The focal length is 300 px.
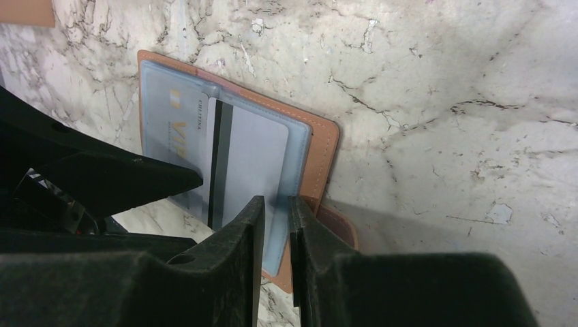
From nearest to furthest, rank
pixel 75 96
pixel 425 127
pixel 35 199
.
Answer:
pixel 425 127
pixel 35 199
pixel 75 96

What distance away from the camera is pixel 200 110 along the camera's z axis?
0.570 feet

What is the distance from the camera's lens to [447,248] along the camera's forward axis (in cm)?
11.5

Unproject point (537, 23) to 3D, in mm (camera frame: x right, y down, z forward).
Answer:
(71, -41, 84)

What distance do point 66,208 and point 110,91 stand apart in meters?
0.121

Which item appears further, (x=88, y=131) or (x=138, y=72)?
(x=88, y=131)

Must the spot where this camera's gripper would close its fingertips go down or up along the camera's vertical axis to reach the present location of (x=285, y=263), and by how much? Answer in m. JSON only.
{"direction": "down", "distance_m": 0.038}

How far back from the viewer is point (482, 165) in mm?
101

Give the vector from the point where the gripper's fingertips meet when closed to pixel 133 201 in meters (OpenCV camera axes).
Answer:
(-0.093, 0.005, 0.038)

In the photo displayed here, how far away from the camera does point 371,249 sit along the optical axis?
0.447 ft

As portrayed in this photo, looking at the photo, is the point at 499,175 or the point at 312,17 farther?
the point at 312,17

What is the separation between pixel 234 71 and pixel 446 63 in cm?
10.6

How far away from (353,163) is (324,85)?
0.120 feet

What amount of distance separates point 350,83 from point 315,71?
18 mm

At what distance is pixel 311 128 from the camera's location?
137mm

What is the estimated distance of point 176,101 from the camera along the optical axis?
0.184m

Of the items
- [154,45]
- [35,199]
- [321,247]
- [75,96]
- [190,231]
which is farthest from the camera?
[75,96]

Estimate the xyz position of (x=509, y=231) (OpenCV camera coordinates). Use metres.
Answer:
(0.075, 0.023, 0.101)

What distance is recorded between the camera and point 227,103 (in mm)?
161

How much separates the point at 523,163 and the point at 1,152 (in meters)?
0.228

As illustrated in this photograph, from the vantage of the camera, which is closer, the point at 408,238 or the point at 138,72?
the point at 408,238

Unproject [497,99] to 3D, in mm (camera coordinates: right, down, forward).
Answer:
(66, -21, 94)

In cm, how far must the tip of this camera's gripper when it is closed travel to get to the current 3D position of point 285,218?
1.3

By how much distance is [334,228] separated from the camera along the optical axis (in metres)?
0.146

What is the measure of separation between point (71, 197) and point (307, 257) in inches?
6.62

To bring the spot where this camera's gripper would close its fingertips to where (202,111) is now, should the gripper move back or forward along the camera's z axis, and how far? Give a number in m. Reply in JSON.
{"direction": "forward", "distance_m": 0.024}

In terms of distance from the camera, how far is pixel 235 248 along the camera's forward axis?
0.272 feet
